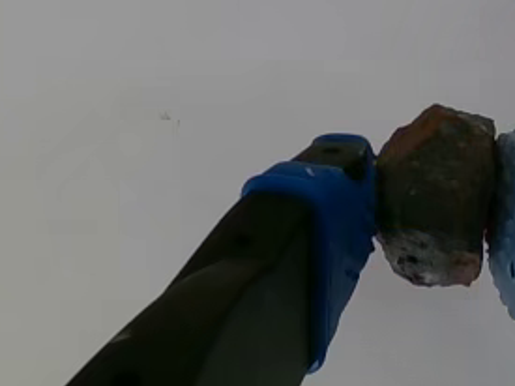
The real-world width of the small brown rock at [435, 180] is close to 2 centimetres.
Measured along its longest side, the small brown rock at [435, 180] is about 4 centimetres.
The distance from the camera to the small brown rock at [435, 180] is 14 centimetres.
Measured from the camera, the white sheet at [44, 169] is 14 centimetres away.
